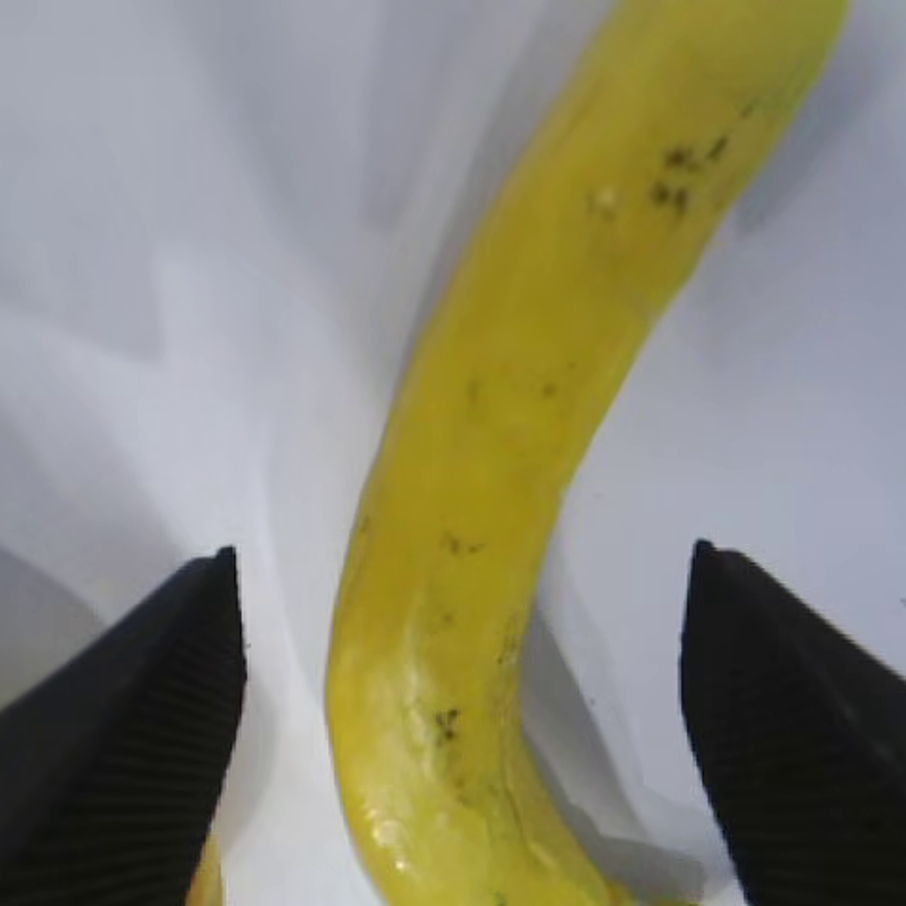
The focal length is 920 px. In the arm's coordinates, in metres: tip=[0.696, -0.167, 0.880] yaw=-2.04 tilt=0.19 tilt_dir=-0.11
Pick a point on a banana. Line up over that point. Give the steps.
Banana: pixel (686, 89)
Spot straight below the gripper: (462, 566)
Gap right in the image ≈ 0.030 m
Gap up in the image ≈ 0.067 m
Image right, in the arm's axes = (cos(yaw), sin(yaw)) = (cos(-2.04), sin(-2.04)) = (-0.452, -0.892)
Image up, in the arm's axes = (-sin(yaw), cos(yaw)) = (0.892, -0.452)
Move = gap right × image right + gap up × image up = 0.030 × (-0.452, -0.892) + 0.067 × (0.892, -0.452) = (0.046, -0.057) m
Goal = tip + move = (0.696, -0.167) + (0.046, -0.057) = (0.742, -0.224) m
Distance to move = √(0.046² + (-0.057)²) = 0.073 m
Already lined up (within 0.02 m)? 0.073 ≥ 0.02, so no
